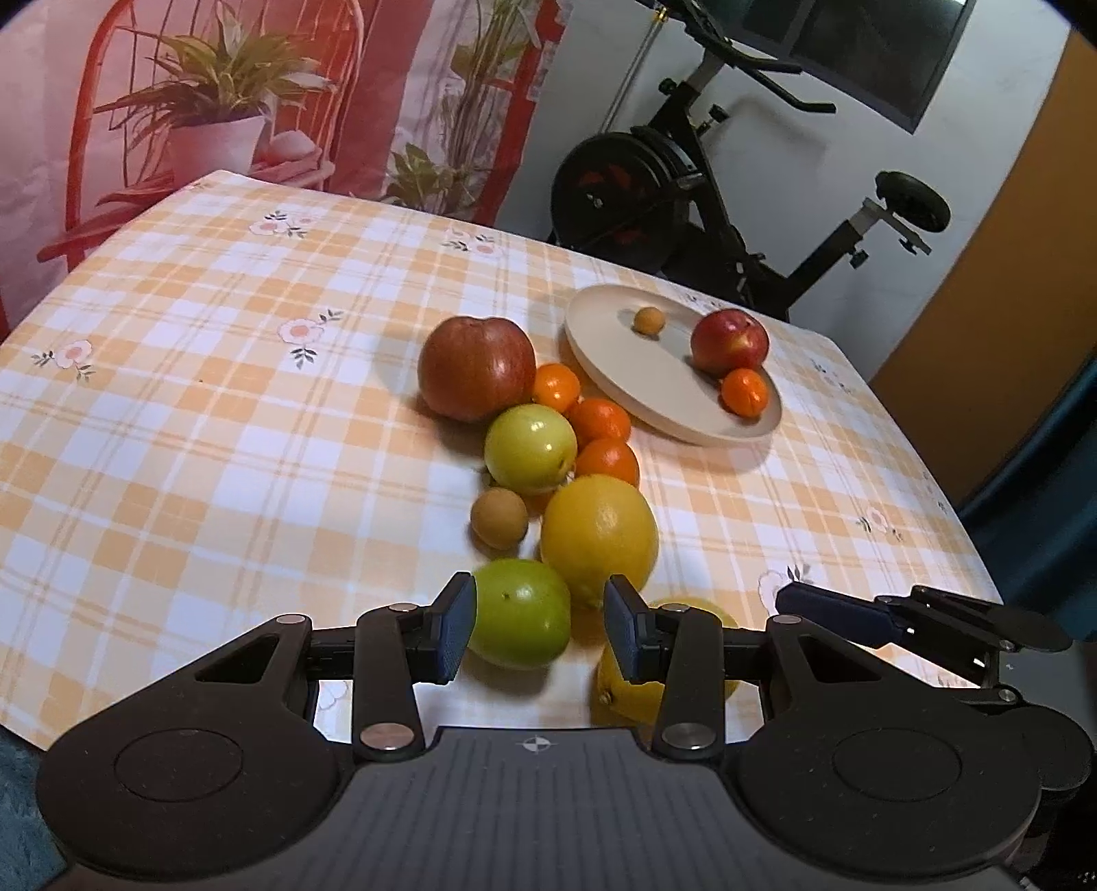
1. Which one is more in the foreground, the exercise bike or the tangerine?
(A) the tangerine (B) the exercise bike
(A)
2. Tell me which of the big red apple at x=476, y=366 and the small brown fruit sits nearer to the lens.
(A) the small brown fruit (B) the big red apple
(B)
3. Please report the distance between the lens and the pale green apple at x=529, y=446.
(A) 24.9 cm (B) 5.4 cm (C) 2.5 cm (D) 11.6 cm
(A)
